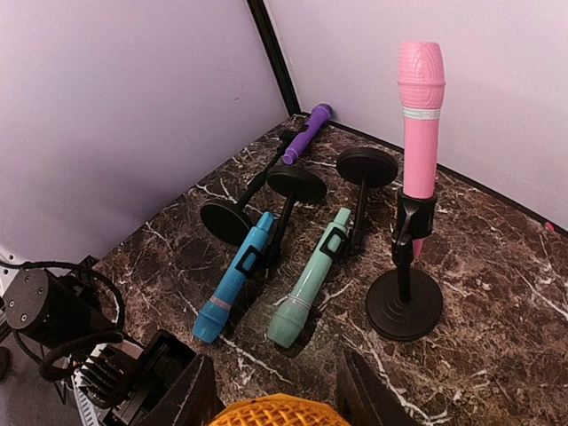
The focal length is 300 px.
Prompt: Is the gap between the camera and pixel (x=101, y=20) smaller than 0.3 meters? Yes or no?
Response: No

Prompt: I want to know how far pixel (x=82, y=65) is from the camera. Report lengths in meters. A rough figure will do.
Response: 0.50 meters

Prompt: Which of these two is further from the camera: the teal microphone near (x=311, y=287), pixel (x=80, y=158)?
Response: Pixel (x=80, y=158)

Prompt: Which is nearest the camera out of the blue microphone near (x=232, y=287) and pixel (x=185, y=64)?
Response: The blue microphone near (x=232, y=287)

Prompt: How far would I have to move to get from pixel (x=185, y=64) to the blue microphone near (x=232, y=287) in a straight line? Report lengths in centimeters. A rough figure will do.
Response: 53 centimeters

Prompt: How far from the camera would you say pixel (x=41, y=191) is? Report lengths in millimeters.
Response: 559 millimeters

